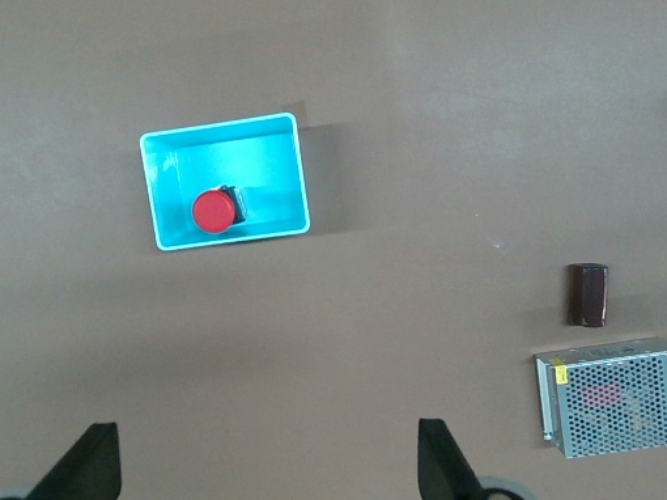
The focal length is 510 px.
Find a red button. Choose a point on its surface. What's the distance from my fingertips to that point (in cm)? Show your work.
Where the fingertips would meet: at (271, 433), depth ≈ 16.4 cm
Red button: at (213, 210), depth ≈ 45.2 cm
Ahead = object depth - fingertip depth = 45.2 - 16.4 = 28.8 cm
Right of the fingertips ≈ -7.0 cm
Down from the fingertips ≈ -9.0 cm
Total distance = √(ahead² + right² + down²) = √(28.8² + (-7.0)² + (-9.0)²) = 31.0 cm
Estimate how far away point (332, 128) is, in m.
0.516
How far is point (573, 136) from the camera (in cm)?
50.4
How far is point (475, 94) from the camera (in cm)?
50.4
